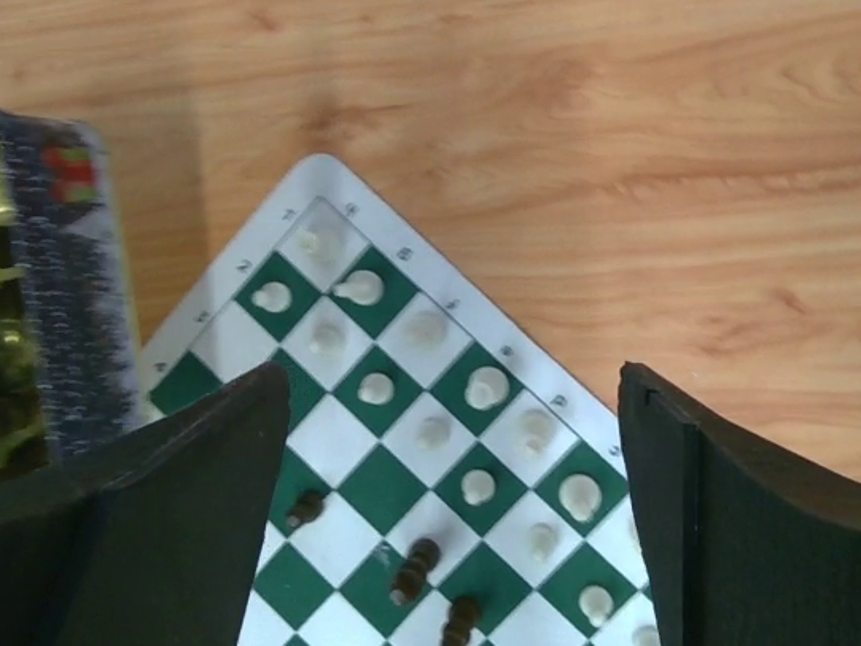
From the wrist camera view, is the board near (323,624) on the gripper's left side? Return a boolean.
=> True
How far should I advance the hand so its fingertips are level with the board near (323,624) (mm)?
=> 18 millimetres
